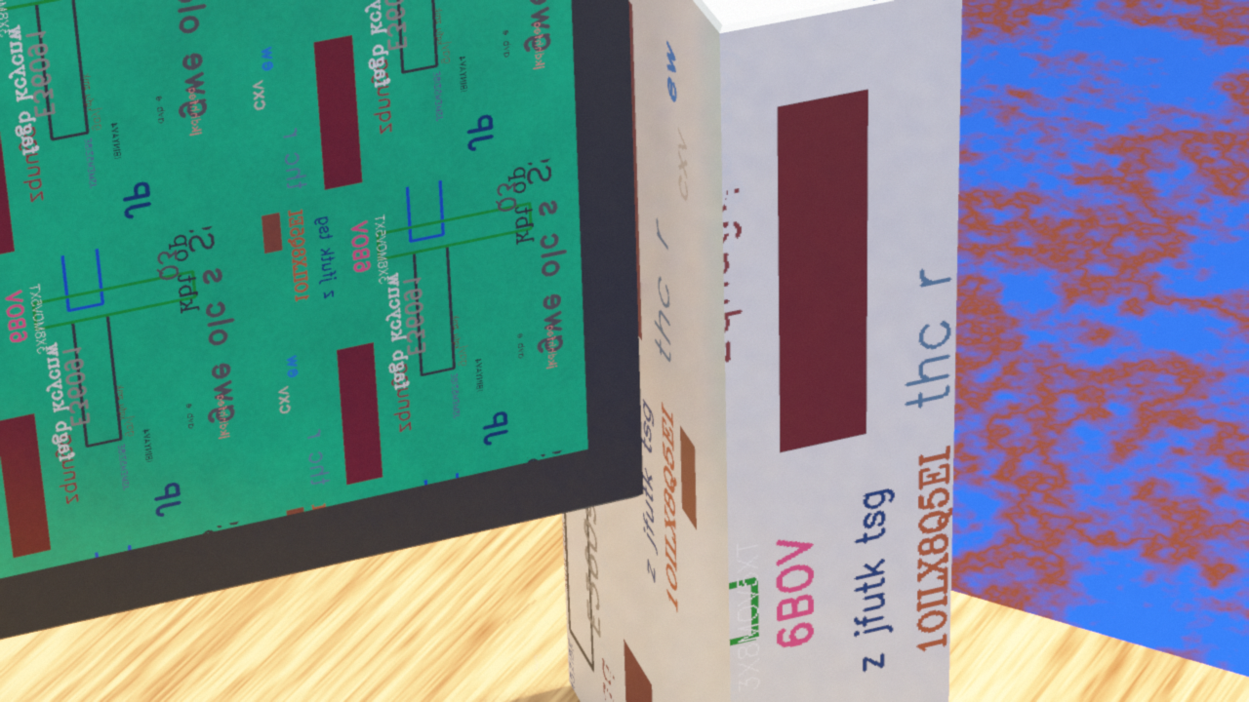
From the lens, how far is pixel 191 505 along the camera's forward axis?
61.9cm

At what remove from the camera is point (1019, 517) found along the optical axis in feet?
7.847

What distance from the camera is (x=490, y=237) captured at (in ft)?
2.014

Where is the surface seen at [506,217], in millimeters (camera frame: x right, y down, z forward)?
(-17, -20, 613)

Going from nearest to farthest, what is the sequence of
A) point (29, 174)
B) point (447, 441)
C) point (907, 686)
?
1. point (29, 174)
2. point (447, 441)
3. point (907, 686)

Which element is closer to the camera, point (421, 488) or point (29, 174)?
point (29, 174)

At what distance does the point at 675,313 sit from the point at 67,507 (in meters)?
0.101

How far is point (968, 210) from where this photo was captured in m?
2.692

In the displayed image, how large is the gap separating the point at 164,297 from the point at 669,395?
95mm

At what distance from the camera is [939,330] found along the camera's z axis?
25.09 inches

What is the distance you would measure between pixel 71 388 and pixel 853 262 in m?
0.119

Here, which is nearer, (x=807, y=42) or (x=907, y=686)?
(x=807, y=42)

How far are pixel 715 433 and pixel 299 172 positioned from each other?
0.083 metres

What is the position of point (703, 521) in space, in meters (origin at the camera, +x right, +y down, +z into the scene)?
(0.012, 0.027, 0.655)

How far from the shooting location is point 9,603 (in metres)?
0.618

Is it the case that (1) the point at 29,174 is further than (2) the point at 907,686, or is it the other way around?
(2) the point at 907,686

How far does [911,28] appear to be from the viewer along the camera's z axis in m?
0.608

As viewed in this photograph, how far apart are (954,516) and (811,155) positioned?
5.883 ft

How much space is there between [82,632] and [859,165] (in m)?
0.225

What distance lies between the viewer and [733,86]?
23.71 inches

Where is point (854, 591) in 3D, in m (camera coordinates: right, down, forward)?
(0.036, 0.038, 0.658)

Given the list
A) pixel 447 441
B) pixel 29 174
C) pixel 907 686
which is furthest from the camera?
pixel 907 686

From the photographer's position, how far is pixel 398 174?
603 millimetres
